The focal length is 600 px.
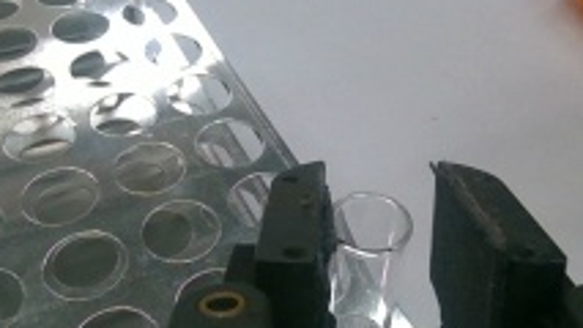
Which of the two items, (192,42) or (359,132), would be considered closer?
(192,42)

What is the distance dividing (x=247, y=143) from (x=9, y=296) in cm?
7.3

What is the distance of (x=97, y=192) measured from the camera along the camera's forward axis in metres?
0.16

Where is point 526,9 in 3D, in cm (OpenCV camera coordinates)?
(14.6, -9.5, 36.7)

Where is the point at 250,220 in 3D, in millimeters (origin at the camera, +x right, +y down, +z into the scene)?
(-10, 15, 153)

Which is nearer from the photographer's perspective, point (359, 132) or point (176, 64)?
point (176, 64)

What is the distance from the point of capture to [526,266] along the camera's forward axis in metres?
0.07

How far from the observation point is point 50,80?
0.19 meters

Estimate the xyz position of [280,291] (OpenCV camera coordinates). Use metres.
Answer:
(-0.001, 0.017, 0.079)

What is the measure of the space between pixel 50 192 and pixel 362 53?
0.691 ft

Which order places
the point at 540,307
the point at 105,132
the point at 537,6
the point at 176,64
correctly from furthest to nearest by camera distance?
the point at 537,6, the point at 176,64, the point at 105,132, the point at 540,307

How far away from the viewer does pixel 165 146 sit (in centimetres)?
16.9

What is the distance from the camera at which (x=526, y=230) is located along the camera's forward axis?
0.265 feet

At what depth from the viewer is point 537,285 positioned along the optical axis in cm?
7.5

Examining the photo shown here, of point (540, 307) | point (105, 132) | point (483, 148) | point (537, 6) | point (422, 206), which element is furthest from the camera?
point (537, 6)

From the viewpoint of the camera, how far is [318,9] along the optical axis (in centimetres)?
35.5

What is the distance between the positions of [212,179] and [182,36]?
6.6 centimetres

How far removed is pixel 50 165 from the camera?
0.16 m

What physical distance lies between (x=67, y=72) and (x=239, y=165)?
0.215 ft

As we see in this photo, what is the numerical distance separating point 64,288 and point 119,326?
17 mm

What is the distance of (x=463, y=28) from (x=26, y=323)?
0.965ft

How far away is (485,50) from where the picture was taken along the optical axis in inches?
13.19

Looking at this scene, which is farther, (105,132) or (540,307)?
(105,132)
